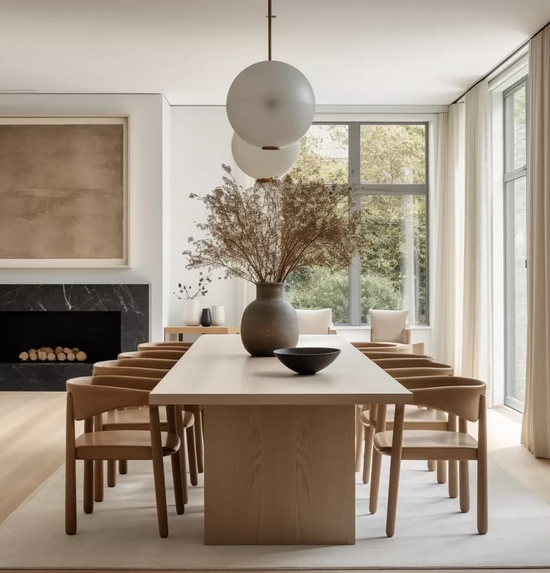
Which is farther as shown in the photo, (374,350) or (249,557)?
(374,350)

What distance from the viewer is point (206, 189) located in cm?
732

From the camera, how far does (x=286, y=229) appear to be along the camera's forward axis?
3.19 m

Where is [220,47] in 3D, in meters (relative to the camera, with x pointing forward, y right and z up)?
(5.38, -0.44, 1.93)

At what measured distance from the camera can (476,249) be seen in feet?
20.2

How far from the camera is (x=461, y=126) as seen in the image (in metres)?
6.98

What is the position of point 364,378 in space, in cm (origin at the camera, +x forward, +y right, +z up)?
(274, 37, -38)

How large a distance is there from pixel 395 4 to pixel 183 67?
2.20 meters

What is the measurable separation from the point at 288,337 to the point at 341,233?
24.4 inches

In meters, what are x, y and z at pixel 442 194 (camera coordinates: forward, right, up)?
(7.29, 1.84, 1.01)

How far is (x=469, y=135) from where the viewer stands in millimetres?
6312

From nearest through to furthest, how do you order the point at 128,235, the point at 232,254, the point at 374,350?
1. the point at 232,254
2. the point at 374,350
3. the point at 128,235

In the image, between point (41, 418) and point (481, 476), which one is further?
point (41, 418)

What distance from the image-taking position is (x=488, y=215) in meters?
6.09

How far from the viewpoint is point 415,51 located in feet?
18.0

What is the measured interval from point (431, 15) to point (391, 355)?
8.05ft

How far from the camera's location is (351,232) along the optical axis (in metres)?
3.14

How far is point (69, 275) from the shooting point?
680 cm

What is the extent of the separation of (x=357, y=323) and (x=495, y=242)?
198 cm

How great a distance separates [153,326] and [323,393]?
4.71 meters

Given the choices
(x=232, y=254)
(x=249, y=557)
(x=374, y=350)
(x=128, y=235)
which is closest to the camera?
(x=249, y=557)

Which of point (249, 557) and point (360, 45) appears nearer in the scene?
point (249, 557)

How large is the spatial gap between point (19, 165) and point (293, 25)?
3.39 metres
